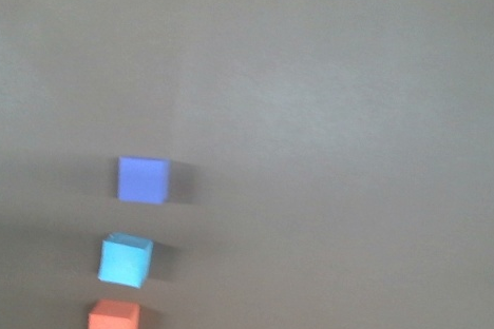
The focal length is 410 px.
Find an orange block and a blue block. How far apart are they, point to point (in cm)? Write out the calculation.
Orange block: pixel (112, 320), depth ≈ 61.6 cm
Blue block: pixel (127, 253), depth ≈ 59.2 cm
Gap across the image ≈ 10.6 cm
Depth gap = 61.6 - 59.2 = 2.4 cm
Straight-line distance = sqrt(gap across the image^2 + depth gap^2) = sqrt(10.6^2 + 2.4^2) = 10.9 cm
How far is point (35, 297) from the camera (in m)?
0.668
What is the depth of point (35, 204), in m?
0.633
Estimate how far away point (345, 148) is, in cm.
61.0
